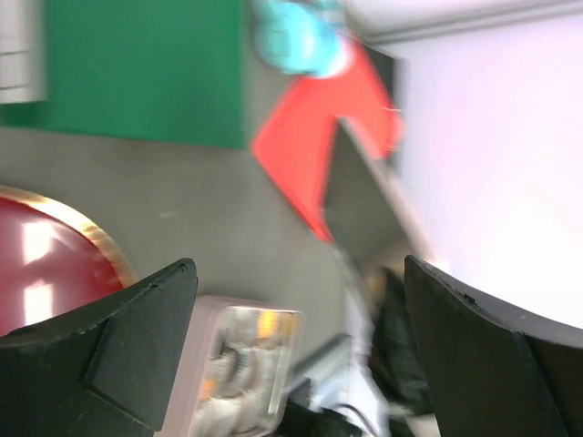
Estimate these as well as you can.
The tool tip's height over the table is 26.8 cm.
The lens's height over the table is 34.7 cm.
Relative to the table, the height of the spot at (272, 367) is 3.3 cm.
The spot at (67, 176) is 0.0 cm above the table.
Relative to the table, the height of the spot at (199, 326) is 3.2 cm.
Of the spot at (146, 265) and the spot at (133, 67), the spot at (133, 67) is higher.
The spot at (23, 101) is 5.0 cm above the table.
